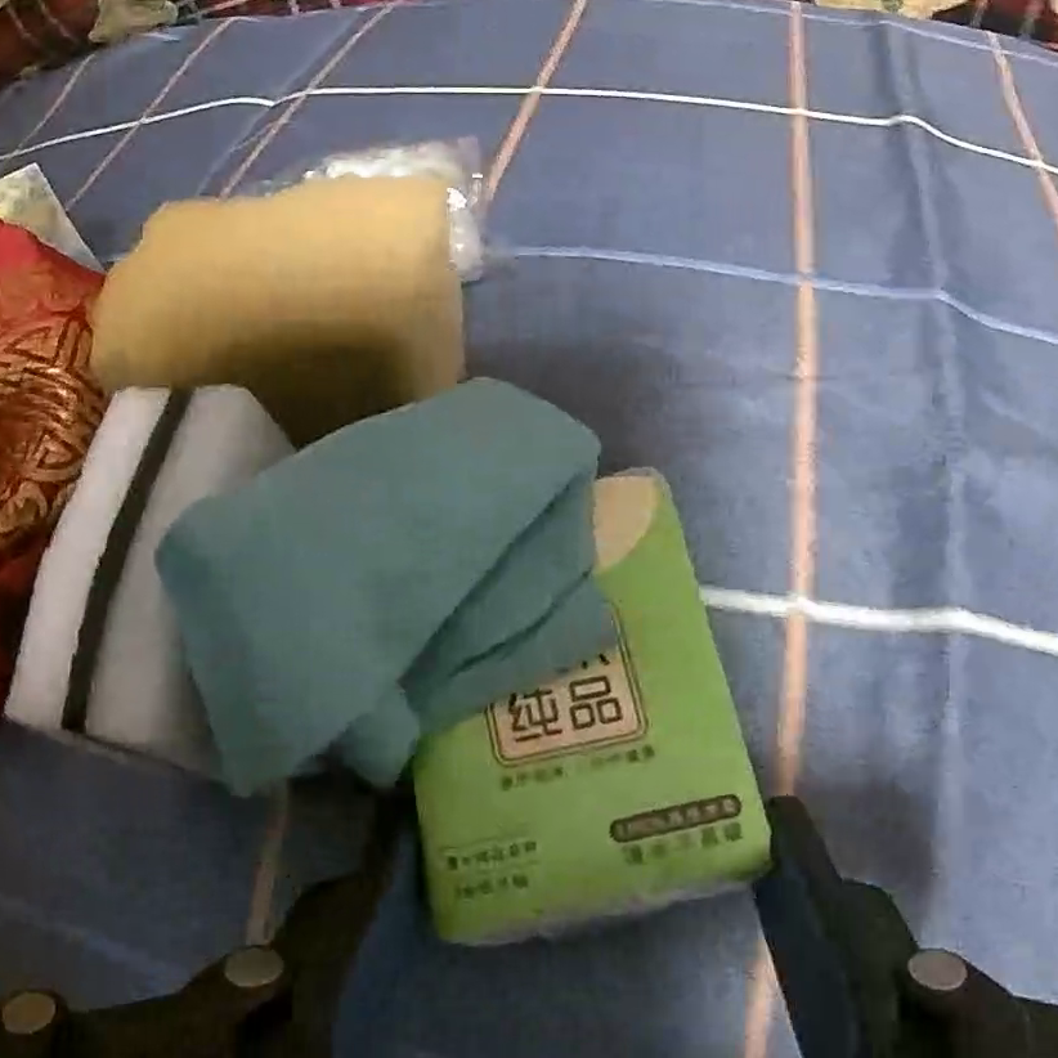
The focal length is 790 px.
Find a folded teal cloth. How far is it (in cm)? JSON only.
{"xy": [389, 575], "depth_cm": 10.0}
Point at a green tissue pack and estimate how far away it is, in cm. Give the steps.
Pixel: (582, 756)
Opposite edges: (415, 758), (722, 667)
Apparent size = sqrt((722 - 415)^2 + (758 - 667)^2) = 320 px
Physical size: about 4.6 cm
Distance from the camera = focal length * physical size / apparent size = 790 * 4.6 / 320 = 11.4 cm
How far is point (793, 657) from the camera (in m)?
0.14
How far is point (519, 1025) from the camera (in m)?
0.12
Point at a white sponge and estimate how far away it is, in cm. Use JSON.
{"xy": [131, 563], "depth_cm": 9.7}
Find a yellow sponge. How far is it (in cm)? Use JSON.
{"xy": [286, 292], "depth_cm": 11.5}
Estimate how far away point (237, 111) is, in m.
0.24
